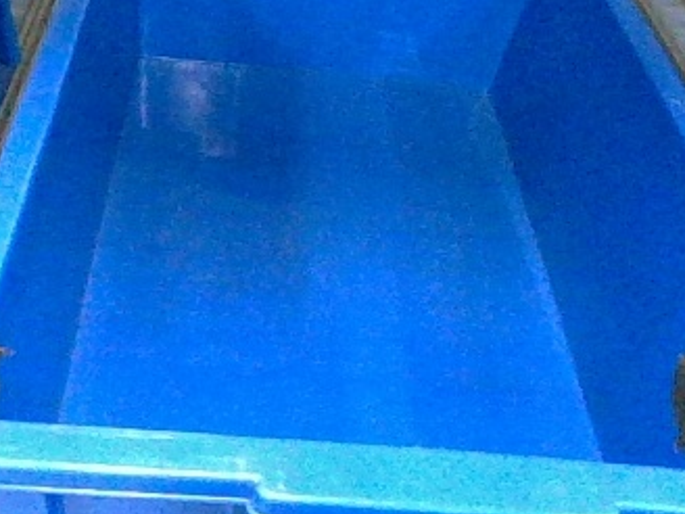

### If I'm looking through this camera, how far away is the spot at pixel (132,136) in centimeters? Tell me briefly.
About 63.7 cm from the camera.

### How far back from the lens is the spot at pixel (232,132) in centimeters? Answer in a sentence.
The spot at pixel (232,132) sits about 65.6 cm away.

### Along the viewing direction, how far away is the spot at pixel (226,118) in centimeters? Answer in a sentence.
That's 66.7 cm.

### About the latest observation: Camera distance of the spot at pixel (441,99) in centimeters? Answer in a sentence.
It's roughly 72.0 cm from the lens.

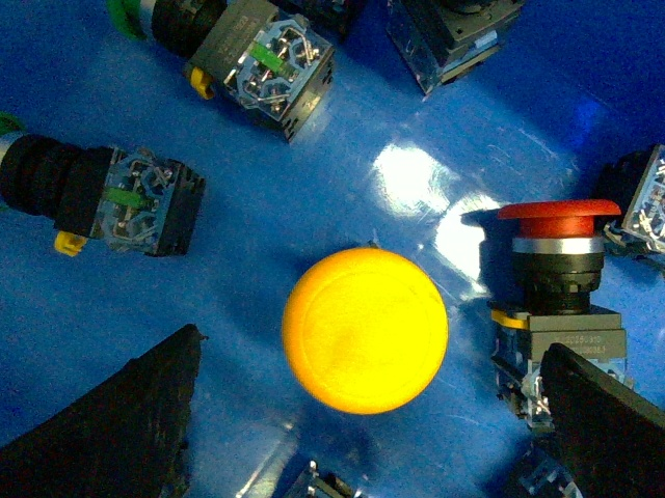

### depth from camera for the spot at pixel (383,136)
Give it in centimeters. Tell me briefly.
Somewhere near 16.5 cm.

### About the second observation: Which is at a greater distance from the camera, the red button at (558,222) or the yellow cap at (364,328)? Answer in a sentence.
I think the red button.

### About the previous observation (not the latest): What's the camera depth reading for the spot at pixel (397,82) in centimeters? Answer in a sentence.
The spot at pixel (397,82) sits about 73.0 cm away.

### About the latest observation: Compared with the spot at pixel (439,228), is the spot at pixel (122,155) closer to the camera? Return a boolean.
True

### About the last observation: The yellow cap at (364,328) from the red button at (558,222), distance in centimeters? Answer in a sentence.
The distance is about 8.4 cm.

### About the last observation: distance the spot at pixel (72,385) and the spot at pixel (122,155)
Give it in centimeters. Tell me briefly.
Roughly 9.6 cm in a straight line.

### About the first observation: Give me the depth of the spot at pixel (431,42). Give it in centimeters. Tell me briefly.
Estimated at 71.1 cm.

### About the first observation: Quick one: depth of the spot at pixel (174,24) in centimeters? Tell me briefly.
68.7 cm from the camera.

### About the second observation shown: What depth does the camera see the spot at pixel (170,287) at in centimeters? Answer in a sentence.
It's about 16.5 cm away.

